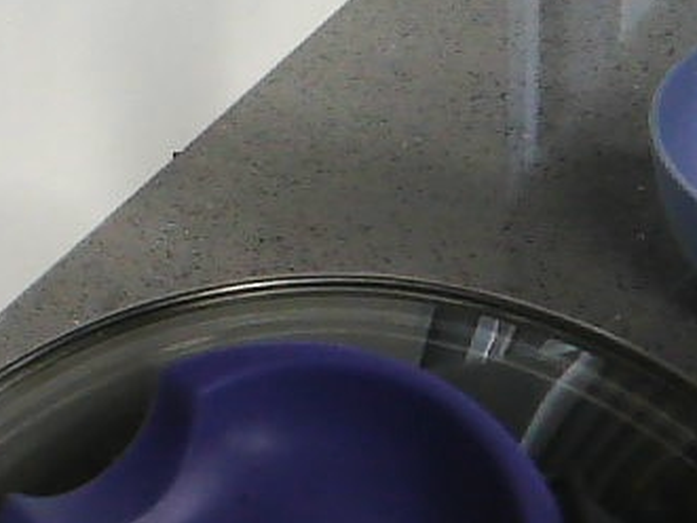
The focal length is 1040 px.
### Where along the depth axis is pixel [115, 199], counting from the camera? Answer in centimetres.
46.6 cm.

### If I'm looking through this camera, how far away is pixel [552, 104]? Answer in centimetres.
49.5 cm.

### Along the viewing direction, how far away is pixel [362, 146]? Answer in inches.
19.1 in.

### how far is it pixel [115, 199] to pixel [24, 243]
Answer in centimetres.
5.5 cm.

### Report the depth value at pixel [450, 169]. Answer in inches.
18.4 in.

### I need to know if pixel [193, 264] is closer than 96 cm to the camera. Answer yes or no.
Yes.

